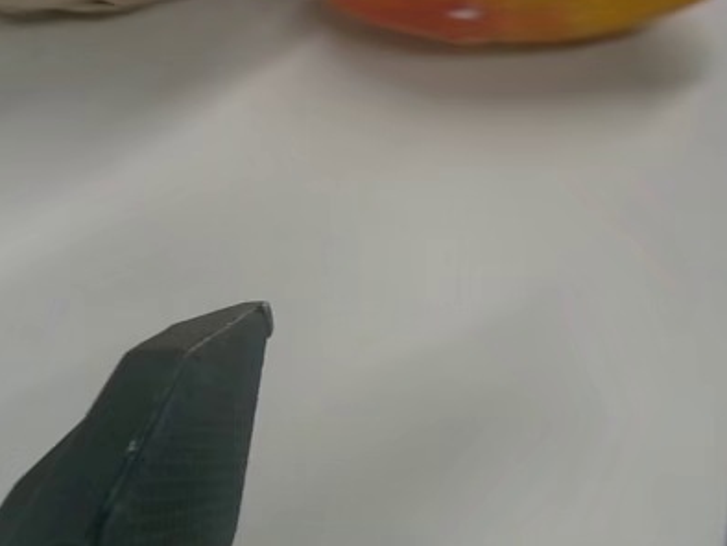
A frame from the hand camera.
**farther from camera: the spot at pixel (235, 495) or the spot at pixel (670, 130)?
A: the spot at pixel (670, 130) B: the spot at pixel (235, 495)**
A

**What's the z-distance of the spot at pixel (176, 377) from the camera?
A: 73 mm B: 29 mm C: 46 mm**
A

**From the camera, how far is the spot at pixel (536, 35)?
A: 198 mm B: 92 mm**
A

**Guess how far the spot at pixel (630, 83) is from the lens.
A: 25 mm B: 211 mm C: 51 mm D: 103 mm**
B

**Distance from camera: which is greater, the spot at pixel (37, 497) or the spot at pixel (639, 115)?
A: the spot at pixel (639, 115) B: the spot at pixel (37, 497)**
A

